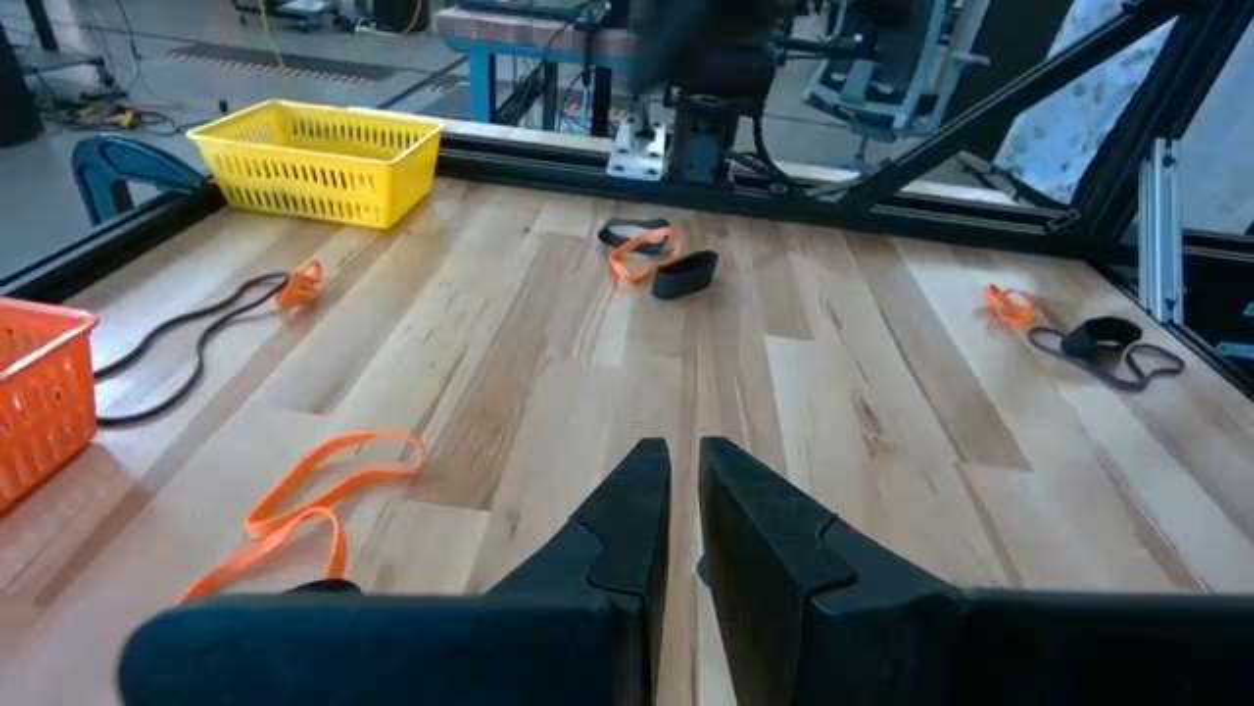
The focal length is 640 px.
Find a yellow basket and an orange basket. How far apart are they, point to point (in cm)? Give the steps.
Yellow basket: pixel (324, 163), depth ~ 44.2 cm
Orange basket: pixel (46, 346), depth ~ 23.9 cm
Offset across the image ~ 13.2 cm
Depth offset = 44.2 - 23.9 = 20.3 cm
Straight-line distance = sqrt(offset across the image**2 + depth offset**2) = sqrt(13.2**2 + 20.3**2) = 24.2 cm
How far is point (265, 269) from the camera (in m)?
0.411
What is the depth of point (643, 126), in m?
0.683
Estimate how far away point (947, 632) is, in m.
0.038
